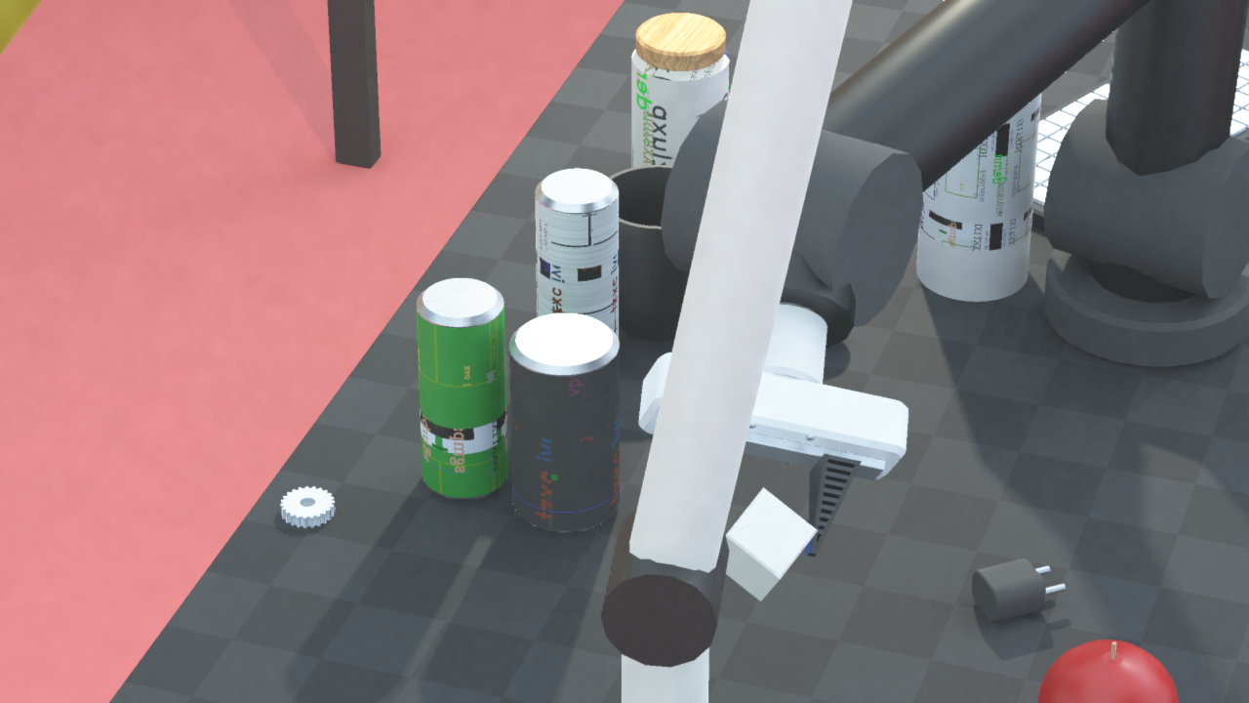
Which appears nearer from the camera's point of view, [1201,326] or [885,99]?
[885,99]

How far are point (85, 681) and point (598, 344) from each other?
1.568m

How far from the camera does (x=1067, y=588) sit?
6.761 feet

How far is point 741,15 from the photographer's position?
2.680 meters

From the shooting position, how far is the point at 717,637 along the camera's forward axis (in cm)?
202.1

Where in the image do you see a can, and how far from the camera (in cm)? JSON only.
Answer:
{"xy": [565, 422], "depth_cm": 205.8}

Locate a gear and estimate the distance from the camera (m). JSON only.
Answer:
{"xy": [307, 507], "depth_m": 2.117}

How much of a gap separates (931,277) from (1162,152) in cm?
20.4

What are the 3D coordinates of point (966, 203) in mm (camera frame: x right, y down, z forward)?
(227, -98, 2290)

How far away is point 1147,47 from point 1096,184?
0.101 m

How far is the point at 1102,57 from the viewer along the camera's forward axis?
103.24 inches

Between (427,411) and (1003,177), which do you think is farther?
(1003,177)

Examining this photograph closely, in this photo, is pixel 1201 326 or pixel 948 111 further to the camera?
pixel 1201 326

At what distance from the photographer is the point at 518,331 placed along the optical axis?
81.60 inches

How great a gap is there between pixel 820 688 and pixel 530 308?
44.5cm

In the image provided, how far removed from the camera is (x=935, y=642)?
6.615ft

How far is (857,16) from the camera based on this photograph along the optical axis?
2678 mm

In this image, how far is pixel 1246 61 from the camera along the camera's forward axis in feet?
8.469

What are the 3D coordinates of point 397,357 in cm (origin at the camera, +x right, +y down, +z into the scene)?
(-14.9, 0.4, 227.2)
